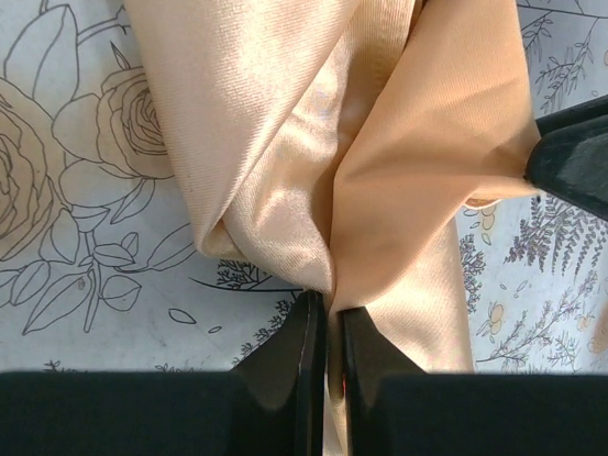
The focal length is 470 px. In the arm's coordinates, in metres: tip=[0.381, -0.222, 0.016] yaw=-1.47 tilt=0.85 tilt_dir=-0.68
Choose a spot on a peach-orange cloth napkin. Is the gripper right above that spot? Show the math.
Peach-orange cloth napkin: pixel (341, 89)
Going straight down, the gripper lands at: (318, 290)
Gap right in the picture ≈ 0.002 m
Gap up in the picture ≈ 0.063 m
Picture right, in the arm's axes = (cos(yaw), sin(yaw)) = (cos(-1.47), sin(-1.47)) = (0.101, -0.995)
Picture up, in the arm's axes = (-sin(yaw), cos(yaw)) = (0.995, 0.101)
Move = gap right × picture right + gap up × picture up = 0.002 × (0.101, -0.995) + 0.063 × (0.995, 0.101) = (0.063, 0.004) m
New position = tip + move = (0.381, -0.222) + (0.063, 0.004) = (0.444, -0.218) m
Distance to move = √(0.063² + 0.004²) = 0.063 m
Lined up (within 0.02 m)? 0.063 ≥ 0.02, so no
